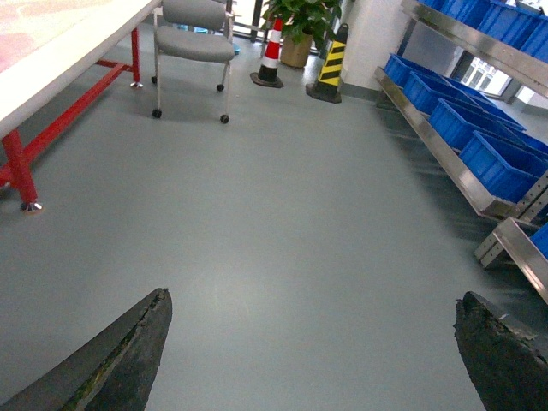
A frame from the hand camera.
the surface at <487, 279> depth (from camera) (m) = 1.77
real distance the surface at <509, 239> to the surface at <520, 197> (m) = 0.34
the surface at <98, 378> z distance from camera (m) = 0.07
